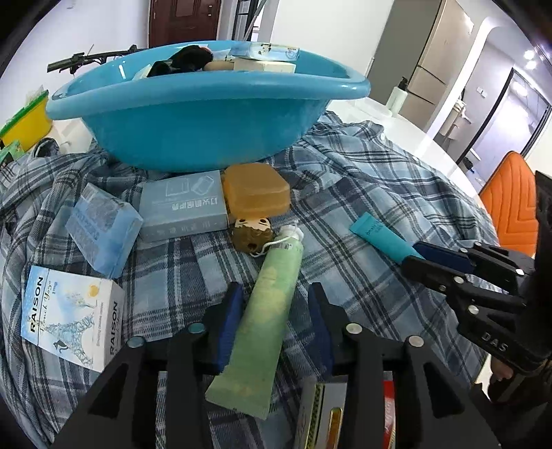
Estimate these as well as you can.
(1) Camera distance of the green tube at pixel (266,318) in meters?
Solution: about 0.103 m
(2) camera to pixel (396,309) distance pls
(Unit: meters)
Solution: about 0.137 m
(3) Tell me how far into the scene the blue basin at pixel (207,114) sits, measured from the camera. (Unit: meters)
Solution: about 0.101 m
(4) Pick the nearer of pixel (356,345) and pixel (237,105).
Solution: pixel (356,345)
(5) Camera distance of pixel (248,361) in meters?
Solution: about 0.087 m
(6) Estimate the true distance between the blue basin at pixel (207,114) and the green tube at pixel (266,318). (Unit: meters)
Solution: about 0.115 m
